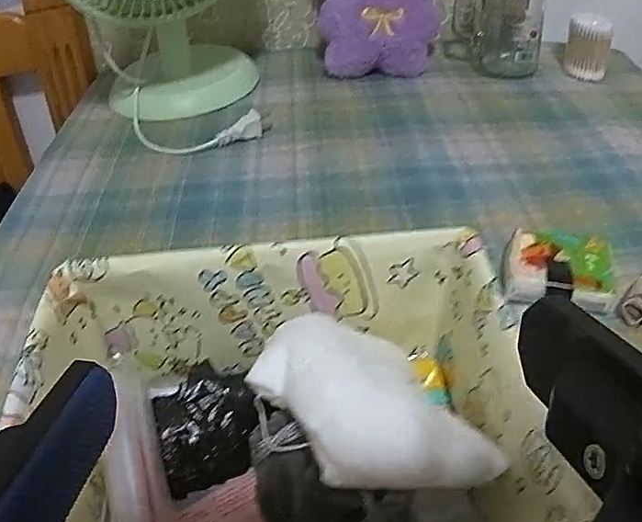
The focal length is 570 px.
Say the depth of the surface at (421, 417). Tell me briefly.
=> 18.5cm or so.
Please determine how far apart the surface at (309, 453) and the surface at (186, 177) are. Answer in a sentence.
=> The distance is about 31.7cm.
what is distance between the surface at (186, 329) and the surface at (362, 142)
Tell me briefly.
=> Roughly 29.4cm.
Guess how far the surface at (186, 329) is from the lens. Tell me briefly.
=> Roughly 26.5cm from the viewpoint.
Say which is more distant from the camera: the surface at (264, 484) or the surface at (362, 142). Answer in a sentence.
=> I'd go with the surface at (362, 142).
